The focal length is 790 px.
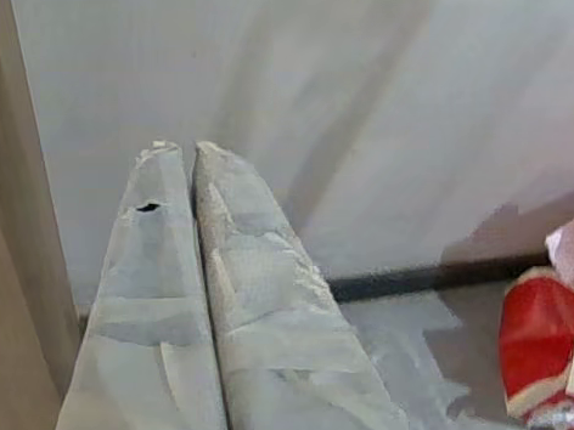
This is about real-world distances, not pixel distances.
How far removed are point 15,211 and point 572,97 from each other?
48.4cm

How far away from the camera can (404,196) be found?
751mm

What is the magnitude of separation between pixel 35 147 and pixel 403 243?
0.539m

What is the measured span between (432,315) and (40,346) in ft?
1.863

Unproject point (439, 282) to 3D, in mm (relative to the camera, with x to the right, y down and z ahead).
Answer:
(164, 75, 944)

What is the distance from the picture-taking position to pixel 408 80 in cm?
59.4

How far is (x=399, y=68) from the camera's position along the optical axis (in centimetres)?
57.7

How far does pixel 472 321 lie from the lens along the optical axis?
0.935 metres

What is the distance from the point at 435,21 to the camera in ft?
1.777

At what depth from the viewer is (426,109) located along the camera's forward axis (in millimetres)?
632

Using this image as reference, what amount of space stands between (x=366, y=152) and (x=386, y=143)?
16 mm

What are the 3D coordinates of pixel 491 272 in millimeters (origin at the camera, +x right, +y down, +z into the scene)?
(222, 64, 954)

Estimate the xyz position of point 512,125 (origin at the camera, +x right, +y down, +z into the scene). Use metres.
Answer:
(0.175, -0.073, 0.686)

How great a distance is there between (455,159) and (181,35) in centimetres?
30.9

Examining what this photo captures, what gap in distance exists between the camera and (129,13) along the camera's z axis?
0.461m

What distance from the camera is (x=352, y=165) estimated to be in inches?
26.78

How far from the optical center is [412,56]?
569 millimetres
